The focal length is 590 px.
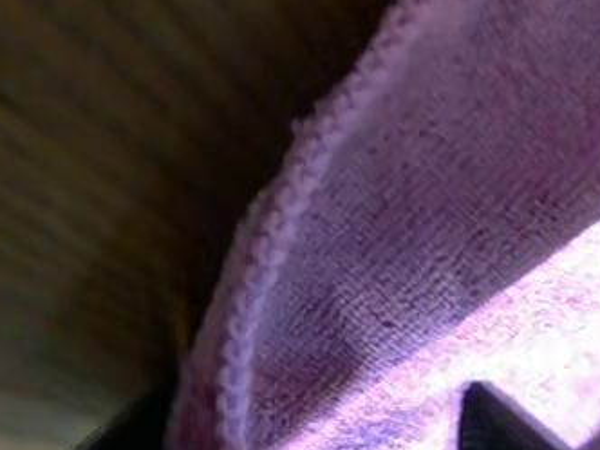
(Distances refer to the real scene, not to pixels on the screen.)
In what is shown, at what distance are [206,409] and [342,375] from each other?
0.035 metres

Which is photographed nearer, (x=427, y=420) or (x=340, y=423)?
(x=340, y=423)

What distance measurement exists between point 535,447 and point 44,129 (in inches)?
2.69

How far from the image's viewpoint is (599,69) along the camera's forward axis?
0.307ft

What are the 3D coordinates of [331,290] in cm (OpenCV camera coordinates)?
(0.5, 1.0, 9.2)

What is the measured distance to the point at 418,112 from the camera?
0.268 feet

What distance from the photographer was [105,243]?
75 mm

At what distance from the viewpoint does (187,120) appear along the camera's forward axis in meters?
0.070

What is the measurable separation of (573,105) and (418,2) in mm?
45

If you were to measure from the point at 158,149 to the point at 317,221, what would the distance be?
0.025m

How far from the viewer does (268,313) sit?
0.087 m

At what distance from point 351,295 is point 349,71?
1.41 inches

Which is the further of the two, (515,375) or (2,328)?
(515,375)

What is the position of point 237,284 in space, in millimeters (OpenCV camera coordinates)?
(-8, 7, 72)

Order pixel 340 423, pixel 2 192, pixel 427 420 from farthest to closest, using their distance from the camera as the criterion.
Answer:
pixel 427 420 > pixel 340 423 > pixel 2 192

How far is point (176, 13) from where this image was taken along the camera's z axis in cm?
6.2

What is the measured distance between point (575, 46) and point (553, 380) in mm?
117

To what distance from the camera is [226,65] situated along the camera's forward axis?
2.71 inches

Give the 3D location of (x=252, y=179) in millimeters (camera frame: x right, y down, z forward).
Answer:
(-7, -6, 81)

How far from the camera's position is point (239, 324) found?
0.238 ft

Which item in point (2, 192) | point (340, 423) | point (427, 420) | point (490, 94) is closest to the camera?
point (2, 192)

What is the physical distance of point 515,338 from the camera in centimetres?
14.2
